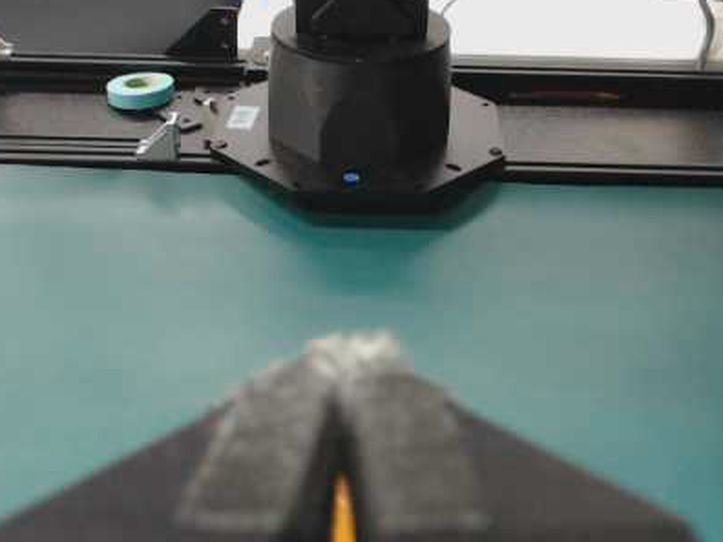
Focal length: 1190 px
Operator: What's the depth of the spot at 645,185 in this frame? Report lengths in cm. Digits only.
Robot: 81
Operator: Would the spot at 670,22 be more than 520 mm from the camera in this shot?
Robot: yes
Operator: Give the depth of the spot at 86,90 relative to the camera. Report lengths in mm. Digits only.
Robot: 916
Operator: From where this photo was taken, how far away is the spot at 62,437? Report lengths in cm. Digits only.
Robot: 58
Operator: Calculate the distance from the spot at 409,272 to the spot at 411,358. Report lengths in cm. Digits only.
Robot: 8
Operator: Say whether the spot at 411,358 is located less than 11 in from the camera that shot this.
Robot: no
